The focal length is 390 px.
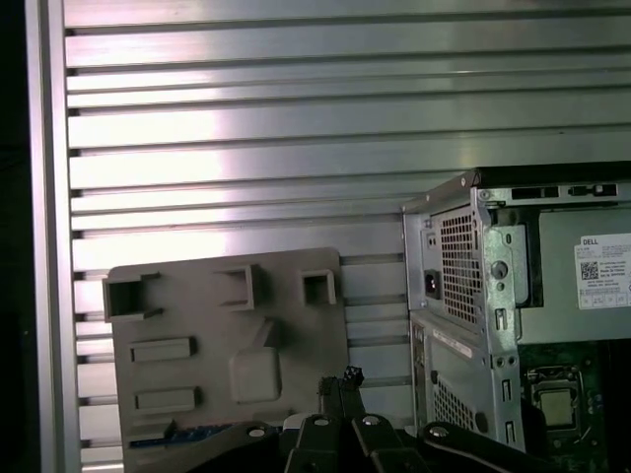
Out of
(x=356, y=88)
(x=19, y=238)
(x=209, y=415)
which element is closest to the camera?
(x=209, y=415)

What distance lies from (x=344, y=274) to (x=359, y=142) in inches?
5.15

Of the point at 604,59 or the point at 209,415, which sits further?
the point at 604,59

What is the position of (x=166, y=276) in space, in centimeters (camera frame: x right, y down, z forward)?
(-14.2, 3.4, 36.9)

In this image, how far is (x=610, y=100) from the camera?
0.39m

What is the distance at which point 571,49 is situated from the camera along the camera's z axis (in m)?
0.39

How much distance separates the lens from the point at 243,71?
15.10 inches

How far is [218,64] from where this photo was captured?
38.3 centimetres

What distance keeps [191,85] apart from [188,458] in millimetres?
366

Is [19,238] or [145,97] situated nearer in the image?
[145,97]

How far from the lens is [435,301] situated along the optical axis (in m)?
0.34

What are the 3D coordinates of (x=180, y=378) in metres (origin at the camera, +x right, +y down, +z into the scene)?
(-0.126, 0.129, 0.363)

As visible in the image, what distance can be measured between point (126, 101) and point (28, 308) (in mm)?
1118

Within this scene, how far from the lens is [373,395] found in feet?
1.23

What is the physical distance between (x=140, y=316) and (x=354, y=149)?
248mm

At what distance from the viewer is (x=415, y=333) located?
0.36 meters

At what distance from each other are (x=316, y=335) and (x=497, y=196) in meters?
0.22

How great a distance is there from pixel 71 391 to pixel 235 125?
299 millimetres

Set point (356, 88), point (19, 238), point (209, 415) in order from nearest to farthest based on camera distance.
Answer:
point (209, 415), point (356, 88), point (19, 238)

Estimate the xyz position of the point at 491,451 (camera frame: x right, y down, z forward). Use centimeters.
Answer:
(4.4, 5.3, 9.7)

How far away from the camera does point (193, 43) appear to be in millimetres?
383

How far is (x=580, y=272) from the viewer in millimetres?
224

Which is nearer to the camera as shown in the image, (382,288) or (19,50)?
(382,288)
